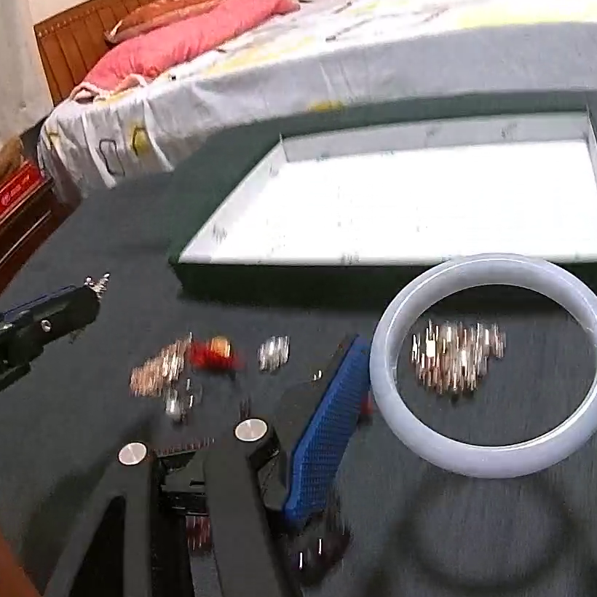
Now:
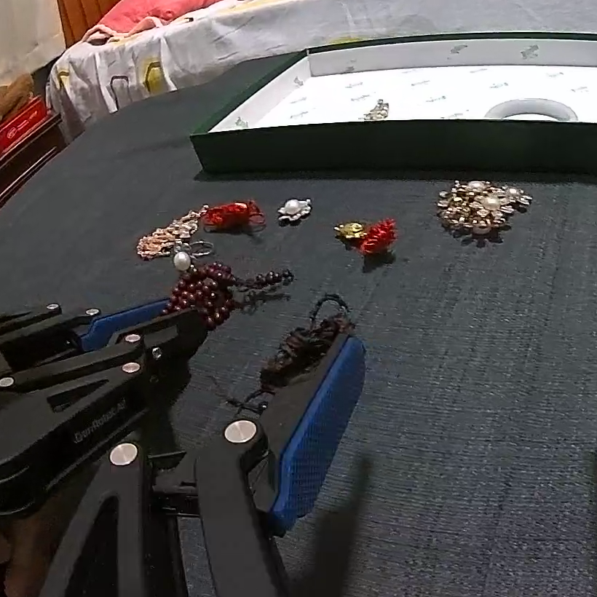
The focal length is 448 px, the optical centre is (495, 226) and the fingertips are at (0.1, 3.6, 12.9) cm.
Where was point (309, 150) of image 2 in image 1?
[282, 285]
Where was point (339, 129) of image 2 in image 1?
[311, 270]
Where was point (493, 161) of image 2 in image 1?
[467, 297]
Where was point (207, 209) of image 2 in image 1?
[192, 341]
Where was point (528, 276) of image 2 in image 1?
[504, 438]
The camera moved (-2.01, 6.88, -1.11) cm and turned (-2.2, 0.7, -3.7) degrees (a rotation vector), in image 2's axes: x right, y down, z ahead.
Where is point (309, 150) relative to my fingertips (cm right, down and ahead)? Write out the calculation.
Same point in image 1: (282, 285)
Lens distortion: too large to triangulate
Depth ≈ 27.8 cm
Right of the camera ≈ -12.4 cm
Down from the camera ≈ -5.1 cm
Offset = (right, down, depth) - fingertips = (-12.4, -5.1, 27.8) - (0.1, 3.6, 12.9) = (-12.5, -8.7, 14.9) cm
Would the fingertips close on that exact spot? no
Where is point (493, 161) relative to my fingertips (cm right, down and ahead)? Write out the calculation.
Same point in image 1: (467, 297)
Lens distortion: small
With the camera's turn undone = (467, 297) rotated by (2.2, -0.7, 3.7) degrees = (458, 277)
Shift in y = 277 - 161 = 116 px
Pixels from centre = 277 - 226 = 51 px
Depth = (focal length · move down - pixels from centre · move ahead) / shift = (448 · 6.88 - 51 · (-1.11)) / 116 = (3082.24 - (-56.61)) / 116 = 3138.85 / 116 = 27.1 cm
Right of the camera = (x - centre x) · depth / focal length = (493 - 495) · 27.1 / 448 = -0.1 cm
Down from the camera = (y - centre y) · depth / focal length = (161 - 226) · 27.1 / 448 = -3.9 cm
Offset = (right, down, depth) - fingertips = (-0.1, -3.9, 27.1) - (0.1, 3.6, 12.9) = (-0.2, -7.5, 14.2) cm
Would the fingertips close on that exact spot? no
